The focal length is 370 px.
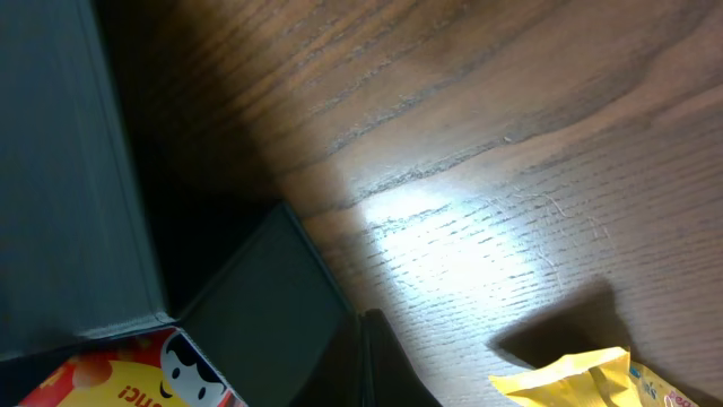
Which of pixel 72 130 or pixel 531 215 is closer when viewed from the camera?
pixel 72 130

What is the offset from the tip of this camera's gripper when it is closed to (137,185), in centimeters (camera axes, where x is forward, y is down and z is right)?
(1.1, -3.9, -6.4)

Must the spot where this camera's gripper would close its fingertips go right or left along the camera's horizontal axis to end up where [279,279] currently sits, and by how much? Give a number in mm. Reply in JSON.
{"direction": "left", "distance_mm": 32}

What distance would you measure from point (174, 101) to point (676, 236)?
0.220m

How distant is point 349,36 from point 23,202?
136 mm

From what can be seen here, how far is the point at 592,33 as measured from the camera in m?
0.118

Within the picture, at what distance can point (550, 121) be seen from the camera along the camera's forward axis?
0.134 meters

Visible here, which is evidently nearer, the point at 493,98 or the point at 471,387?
the point at 493,98

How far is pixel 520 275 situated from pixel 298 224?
106 millimetres

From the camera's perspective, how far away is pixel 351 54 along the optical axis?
139 millimetres

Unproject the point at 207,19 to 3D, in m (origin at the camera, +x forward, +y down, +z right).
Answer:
(0.146, -0.073, -0.061)

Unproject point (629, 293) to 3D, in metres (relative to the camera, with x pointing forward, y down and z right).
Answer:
(0.159, 0.040, 0.119)

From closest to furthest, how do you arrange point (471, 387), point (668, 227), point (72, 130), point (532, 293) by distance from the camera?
point (72, 130) < point (668, 227) < point (532, 293) < point (471, 387)

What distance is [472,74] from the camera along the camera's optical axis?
0.435 ft

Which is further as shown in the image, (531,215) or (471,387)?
(471,387)

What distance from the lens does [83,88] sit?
0.113 metres

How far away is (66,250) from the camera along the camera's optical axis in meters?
0.125

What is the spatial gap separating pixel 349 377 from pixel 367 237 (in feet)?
0.385

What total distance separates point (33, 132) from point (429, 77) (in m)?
0.142

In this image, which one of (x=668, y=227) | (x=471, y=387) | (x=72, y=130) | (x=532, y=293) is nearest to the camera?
(x=72, y=130)

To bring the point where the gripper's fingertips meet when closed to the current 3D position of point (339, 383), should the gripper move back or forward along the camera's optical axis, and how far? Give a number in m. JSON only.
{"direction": "back", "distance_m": 0.035}

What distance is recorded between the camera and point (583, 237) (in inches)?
6.00

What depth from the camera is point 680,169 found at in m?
0.131

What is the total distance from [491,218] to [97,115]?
0.149 meters

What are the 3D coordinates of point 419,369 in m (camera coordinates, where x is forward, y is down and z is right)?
(0.217, 0.099, 0.036)

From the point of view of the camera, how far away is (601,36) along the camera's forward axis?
118mm

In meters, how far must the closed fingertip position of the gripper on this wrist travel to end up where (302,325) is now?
0.066
